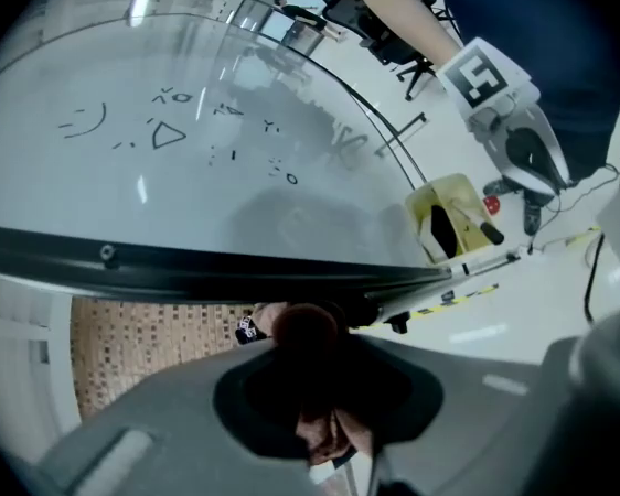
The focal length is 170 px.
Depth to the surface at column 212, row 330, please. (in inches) roughly 47.6 inches
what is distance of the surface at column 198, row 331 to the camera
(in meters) roughly 1.142 meters
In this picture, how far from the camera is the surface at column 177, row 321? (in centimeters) roughly 108.0 centimeters
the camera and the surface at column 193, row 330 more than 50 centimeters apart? yes
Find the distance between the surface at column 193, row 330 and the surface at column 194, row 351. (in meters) roughly 0.169 meters
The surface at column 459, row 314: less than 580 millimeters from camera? no
